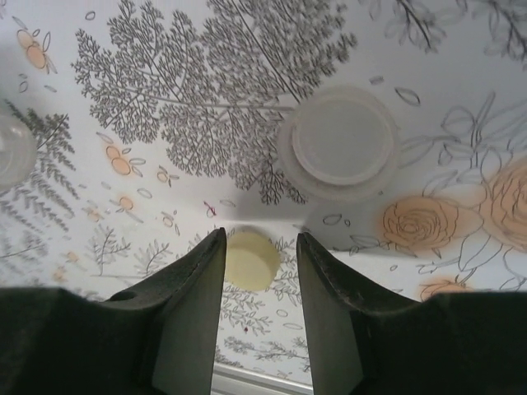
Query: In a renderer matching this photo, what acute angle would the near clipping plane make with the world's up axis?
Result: 52 degrees.
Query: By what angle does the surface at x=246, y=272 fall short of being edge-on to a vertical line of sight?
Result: 60 degrees.
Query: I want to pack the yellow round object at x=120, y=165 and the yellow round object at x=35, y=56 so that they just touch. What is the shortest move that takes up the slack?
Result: 2.0 inches.
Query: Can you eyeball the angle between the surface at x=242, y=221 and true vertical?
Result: 90 degrees.
